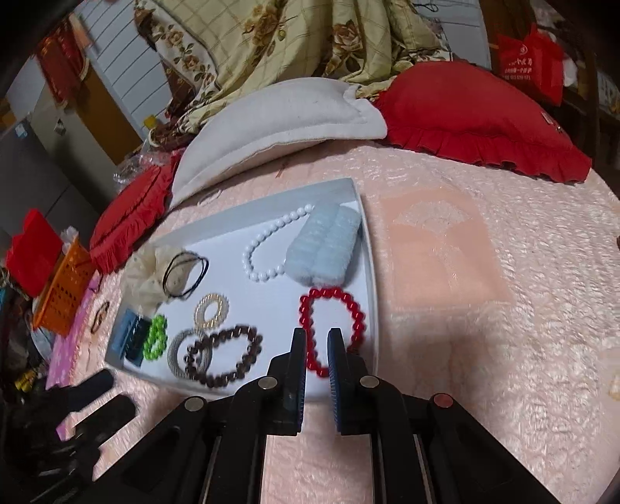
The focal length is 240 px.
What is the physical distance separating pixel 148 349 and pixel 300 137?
13.44 inches

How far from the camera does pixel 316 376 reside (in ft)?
0.547

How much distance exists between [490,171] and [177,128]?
1.018 m

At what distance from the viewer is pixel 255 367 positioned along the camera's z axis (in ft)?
0.605

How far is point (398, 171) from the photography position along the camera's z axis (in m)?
0.253

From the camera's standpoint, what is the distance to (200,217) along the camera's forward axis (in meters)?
0.361

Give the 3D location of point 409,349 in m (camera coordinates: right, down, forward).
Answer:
(0.069, 0.053, 0.154)

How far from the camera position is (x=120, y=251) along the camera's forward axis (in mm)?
367

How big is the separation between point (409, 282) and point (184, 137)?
2.979 feet

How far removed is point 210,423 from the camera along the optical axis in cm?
6.6

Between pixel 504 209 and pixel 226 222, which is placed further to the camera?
pixel 226 222

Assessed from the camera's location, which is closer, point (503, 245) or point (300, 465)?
point (300, 465)

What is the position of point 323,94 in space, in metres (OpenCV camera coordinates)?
(0.017, -0.273, 0.285)

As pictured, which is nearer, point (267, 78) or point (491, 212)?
point (491, 212)

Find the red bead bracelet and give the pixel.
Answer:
[341, 299]

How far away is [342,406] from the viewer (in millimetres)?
70

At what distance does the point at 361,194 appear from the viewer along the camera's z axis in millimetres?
252

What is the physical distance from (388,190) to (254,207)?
16.1 centimetres
